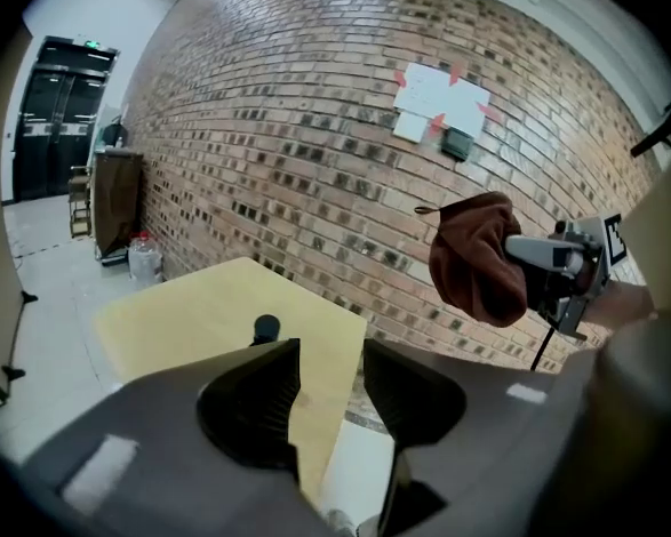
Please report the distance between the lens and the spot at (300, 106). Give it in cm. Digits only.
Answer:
49.5
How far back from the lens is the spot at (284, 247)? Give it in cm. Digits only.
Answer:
68.2
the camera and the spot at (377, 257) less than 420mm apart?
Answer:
No
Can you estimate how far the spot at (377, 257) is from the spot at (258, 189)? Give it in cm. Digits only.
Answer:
55.6
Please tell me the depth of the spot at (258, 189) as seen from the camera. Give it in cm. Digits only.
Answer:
64.2
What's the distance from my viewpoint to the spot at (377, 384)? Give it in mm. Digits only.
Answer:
83
